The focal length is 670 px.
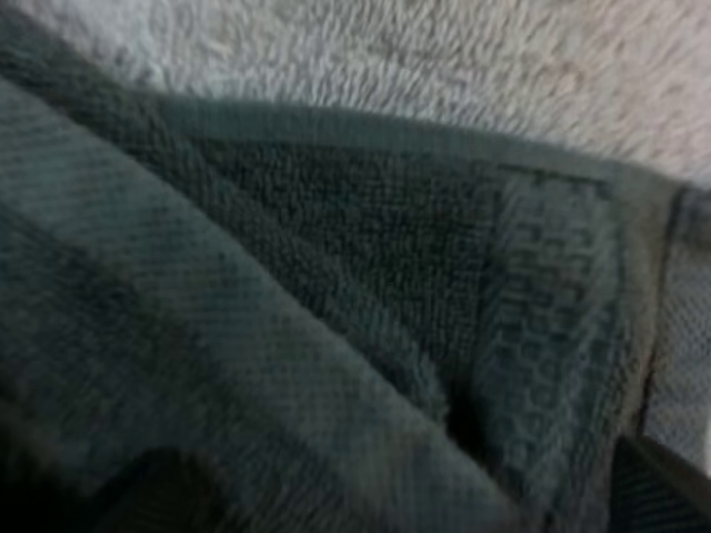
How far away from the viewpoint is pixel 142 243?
115 millimetres

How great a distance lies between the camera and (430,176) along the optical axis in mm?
127

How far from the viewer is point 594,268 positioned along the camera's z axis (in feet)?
0.405

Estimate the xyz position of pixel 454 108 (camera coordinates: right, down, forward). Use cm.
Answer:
(1.7, -3.2, 12.9)

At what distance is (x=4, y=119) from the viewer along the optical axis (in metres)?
0.114

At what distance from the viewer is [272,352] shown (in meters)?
0.115

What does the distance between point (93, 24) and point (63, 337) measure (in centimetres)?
5.6

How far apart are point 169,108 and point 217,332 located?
0.040m

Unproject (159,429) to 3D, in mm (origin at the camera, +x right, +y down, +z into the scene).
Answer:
(-34, 26, 115)

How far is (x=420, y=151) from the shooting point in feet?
0.416

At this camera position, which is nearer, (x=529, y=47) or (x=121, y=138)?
(x=121, y=138)

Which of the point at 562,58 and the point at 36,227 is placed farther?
the point at 562,58

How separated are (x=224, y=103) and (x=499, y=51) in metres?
0.059

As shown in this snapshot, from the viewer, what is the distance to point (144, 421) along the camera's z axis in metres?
0.115

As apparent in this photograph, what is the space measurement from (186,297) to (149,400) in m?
0.019

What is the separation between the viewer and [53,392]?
0.116 m

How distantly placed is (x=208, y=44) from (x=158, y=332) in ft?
0.180

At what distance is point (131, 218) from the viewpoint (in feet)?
0.378

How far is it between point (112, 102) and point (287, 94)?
1.18 inches

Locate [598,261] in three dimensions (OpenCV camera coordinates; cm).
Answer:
(4.3, -0.3, 12.4)
